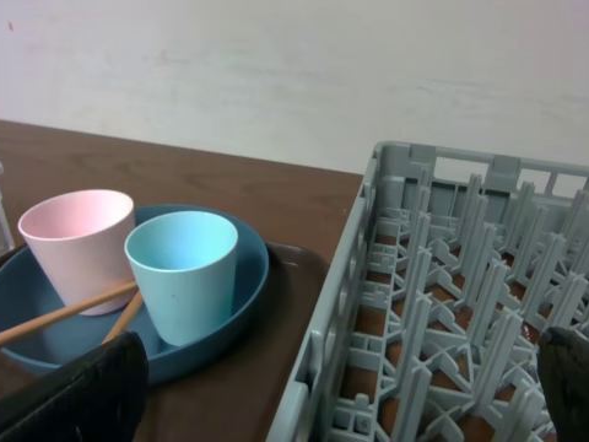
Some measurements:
Distance from the claw tips to the brown tray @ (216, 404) is estimated at 21 cm.
